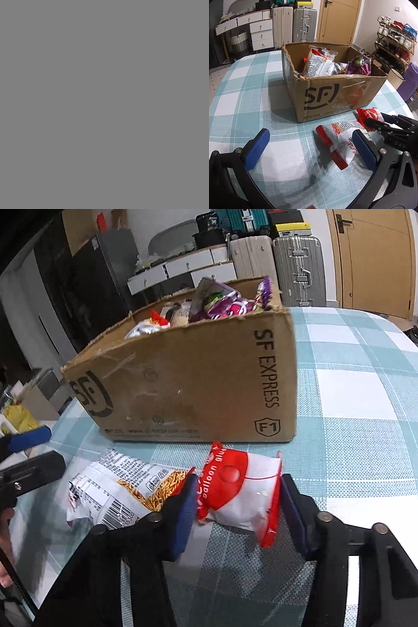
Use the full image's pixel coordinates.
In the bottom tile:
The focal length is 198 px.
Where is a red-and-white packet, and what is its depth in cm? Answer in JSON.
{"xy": [245, 492], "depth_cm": 11.2}
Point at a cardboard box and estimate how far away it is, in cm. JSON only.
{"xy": [198, 383], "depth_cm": 12.8}
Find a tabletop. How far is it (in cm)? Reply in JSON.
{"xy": [374, 402], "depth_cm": 16.8}
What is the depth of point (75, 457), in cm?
20.3
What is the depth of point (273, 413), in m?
0.14
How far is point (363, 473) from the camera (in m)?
0.13
